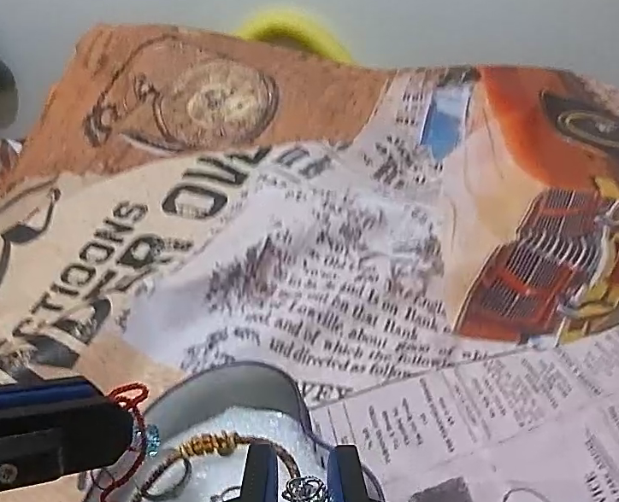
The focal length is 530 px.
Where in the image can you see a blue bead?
(154, 441)

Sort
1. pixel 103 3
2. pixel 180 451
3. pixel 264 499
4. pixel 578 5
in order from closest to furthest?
1. pixel 264 499
2. pixel 180 451
3. pixel 578 5
4. pixel 103 3

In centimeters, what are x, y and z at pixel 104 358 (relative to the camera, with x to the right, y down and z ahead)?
(-9.3, 4.7, 22.4)

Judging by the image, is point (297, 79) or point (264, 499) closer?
point (264, 499)

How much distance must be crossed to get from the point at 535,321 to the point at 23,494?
0.26 metres

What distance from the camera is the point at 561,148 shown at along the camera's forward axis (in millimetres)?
478

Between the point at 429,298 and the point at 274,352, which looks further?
the point at 429,298

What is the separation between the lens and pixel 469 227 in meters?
0.31

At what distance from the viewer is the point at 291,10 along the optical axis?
1.26 m

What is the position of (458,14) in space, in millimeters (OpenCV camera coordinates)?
(366, -596, 1185)

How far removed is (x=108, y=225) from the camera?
1.016 ft

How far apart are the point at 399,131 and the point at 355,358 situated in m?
0.39

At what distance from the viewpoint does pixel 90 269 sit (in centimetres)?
28.5

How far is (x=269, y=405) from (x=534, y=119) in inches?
18.29

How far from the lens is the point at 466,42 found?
4.006ft

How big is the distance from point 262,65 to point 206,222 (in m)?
0.37

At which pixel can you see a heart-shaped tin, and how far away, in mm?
[225, 386], 192 mm

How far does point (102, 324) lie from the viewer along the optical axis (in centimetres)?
23.1

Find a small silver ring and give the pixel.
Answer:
[306,495]

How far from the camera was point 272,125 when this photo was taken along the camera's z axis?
519 millimetres
